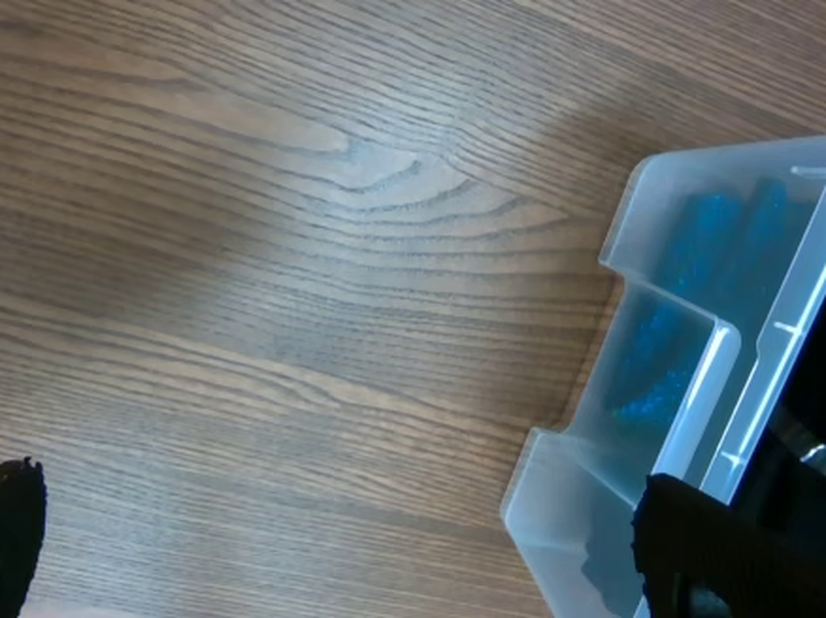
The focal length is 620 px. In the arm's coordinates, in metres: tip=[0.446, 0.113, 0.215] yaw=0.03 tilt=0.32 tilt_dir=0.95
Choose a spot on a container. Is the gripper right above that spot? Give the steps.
Container: pixel (742, 206)
Spot straight below the gripper: (248, 261)
Error right in the picture ≈ 0.251 m
Error up in the picture ≈ 0.030 m
Picture right, in the arm's axes = (cos(yaw), sin(yaw)) = (cos(0.03), sin(0.03)) = (1.000, 0.030)
Picture up, in the arm's axes = (-sin(yaw), cos(yaw)) = (-0.030, 1.000)
Move = error right · picture right + error up · picture up = 0.251 · (1.000, 0.030) + 0.030 · (-0.030, 1.000) = (0.250, 0.038) m
Target = tip + move = (0.446, 0.113) + (0.250, 0.038) = (0.696, 0.151) m
Length of the move = √(0.250² + 0.038²) = 0.253 m
Lined up (within 0.02 m)? 0.253 ≥ 0.02, so no
